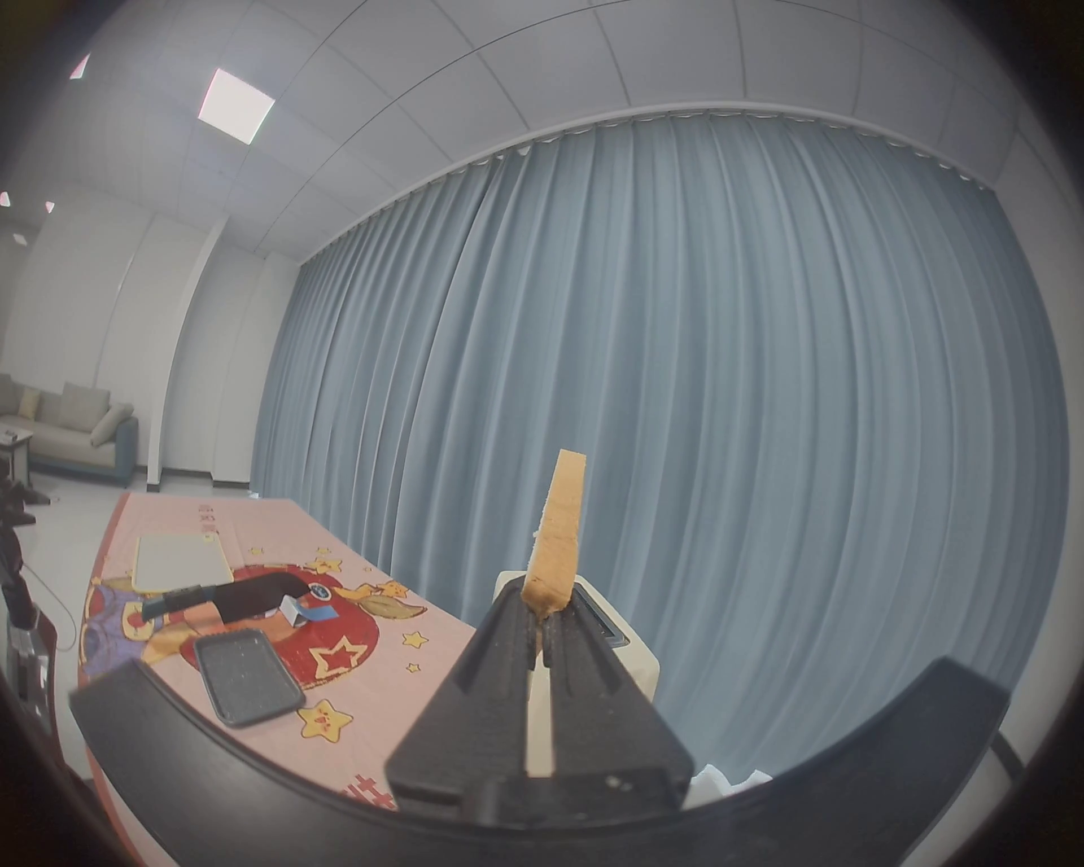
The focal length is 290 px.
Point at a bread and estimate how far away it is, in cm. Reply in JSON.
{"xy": [557, 530], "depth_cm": 8.9}
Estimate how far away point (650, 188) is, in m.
0.957
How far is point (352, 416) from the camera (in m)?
1.527
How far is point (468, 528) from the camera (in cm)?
109.2
